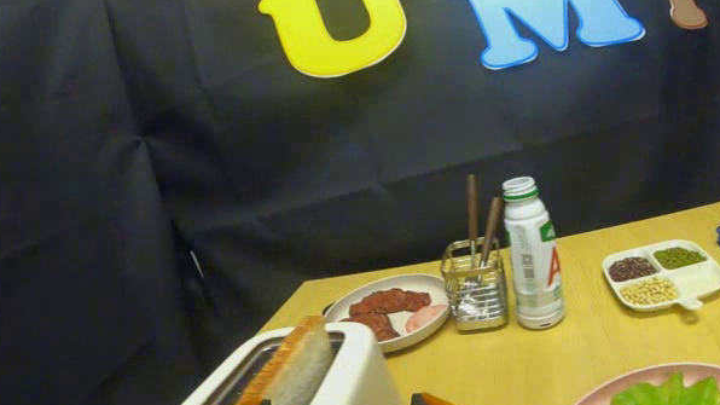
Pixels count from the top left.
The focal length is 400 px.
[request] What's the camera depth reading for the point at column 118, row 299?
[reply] That's 73.7 centimeters.
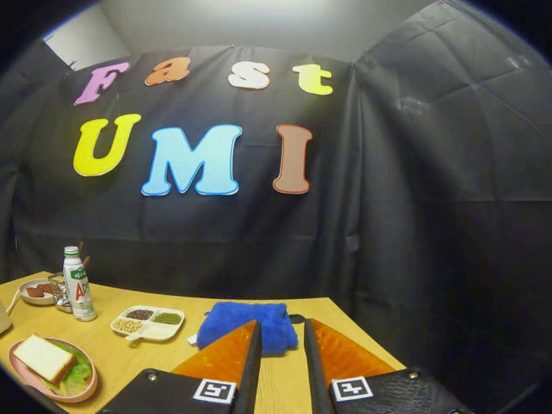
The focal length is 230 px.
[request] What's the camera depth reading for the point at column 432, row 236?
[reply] That's 54.8 centimeters.
